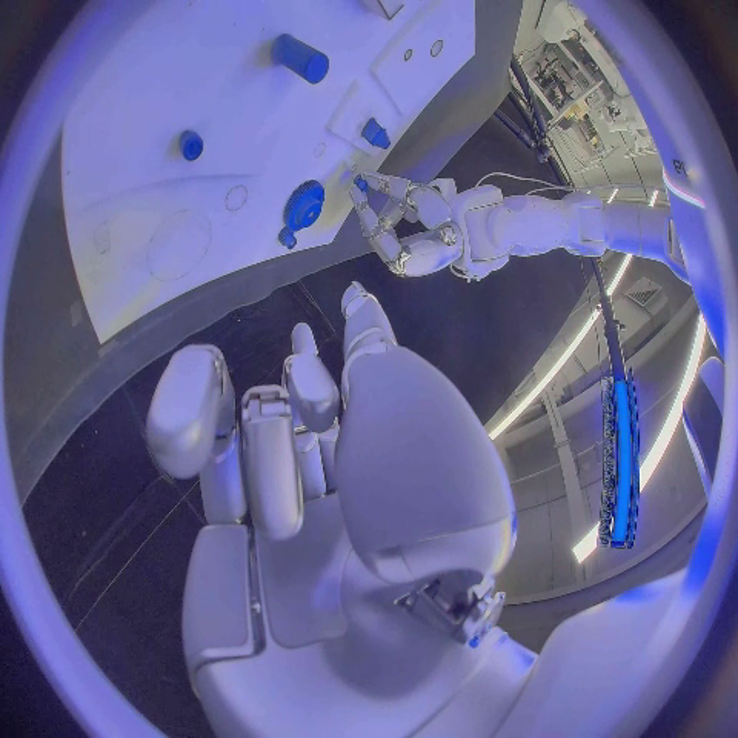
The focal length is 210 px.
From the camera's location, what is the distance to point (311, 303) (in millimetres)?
997

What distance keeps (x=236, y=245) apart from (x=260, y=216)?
0.039 meters

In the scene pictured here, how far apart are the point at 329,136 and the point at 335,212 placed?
0.499 ft

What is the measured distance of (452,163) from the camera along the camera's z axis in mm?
498

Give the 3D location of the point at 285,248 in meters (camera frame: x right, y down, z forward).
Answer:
(-0.117, -0.148, 0.288)

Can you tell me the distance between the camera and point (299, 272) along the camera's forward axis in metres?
0.402

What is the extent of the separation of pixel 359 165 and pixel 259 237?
17.3 cm

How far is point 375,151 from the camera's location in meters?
0.250

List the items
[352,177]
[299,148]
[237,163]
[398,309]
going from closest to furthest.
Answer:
1. [237,163]
2. [299,148]
3. [352,177]
4. [398,309]

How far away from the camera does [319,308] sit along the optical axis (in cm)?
100.7

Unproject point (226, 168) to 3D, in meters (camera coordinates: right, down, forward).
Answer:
(-0.111, -0.133, 0.120)

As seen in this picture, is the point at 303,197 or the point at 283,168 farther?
the point at 303,197

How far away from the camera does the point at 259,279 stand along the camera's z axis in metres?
0.301

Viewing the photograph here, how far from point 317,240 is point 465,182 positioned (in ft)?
1.700

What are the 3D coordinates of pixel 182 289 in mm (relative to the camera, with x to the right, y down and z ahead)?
(-195, -69, 171)

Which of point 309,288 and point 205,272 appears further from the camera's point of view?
point 309,288

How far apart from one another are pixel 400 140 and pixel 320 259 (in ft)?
0.850

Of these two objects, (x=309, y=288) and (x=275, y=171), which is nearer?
(x=275, y=171)

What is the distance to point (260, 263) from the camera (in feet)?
0.912

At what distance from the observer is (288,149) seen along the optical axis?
0.505 feet

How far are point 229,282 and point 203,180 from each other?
148mm

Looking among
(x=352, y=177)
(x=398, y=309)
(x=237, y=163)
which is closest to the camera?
(x=237, y=163)

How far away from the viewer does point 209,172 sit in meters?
0.110
